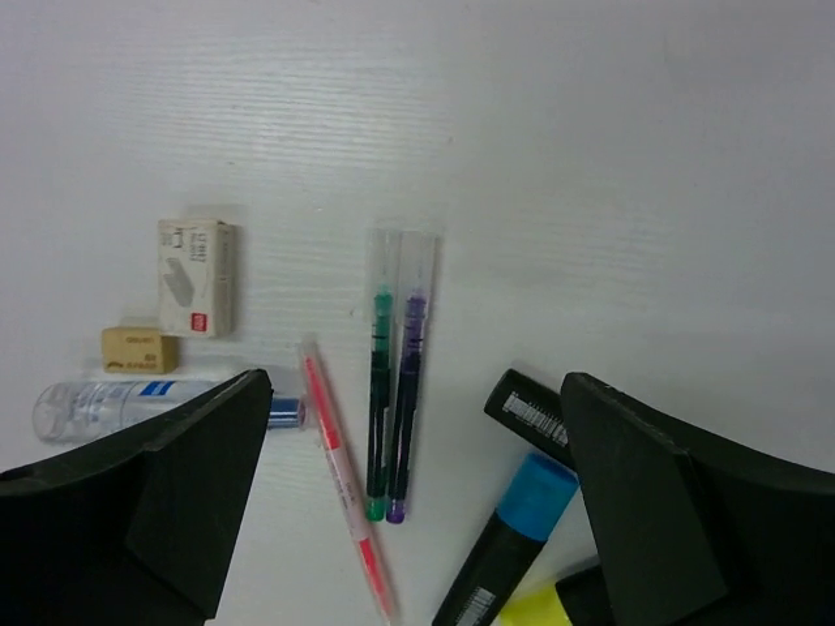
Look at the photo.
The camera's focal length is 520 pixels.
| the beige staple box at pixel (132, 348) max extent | 3.6 cm. |
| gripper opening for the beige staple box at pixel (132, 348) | 2.2 cm. |
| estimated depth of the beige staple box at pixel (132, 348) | 24.8 cm. |
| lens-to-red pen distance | 25.1 cm. |
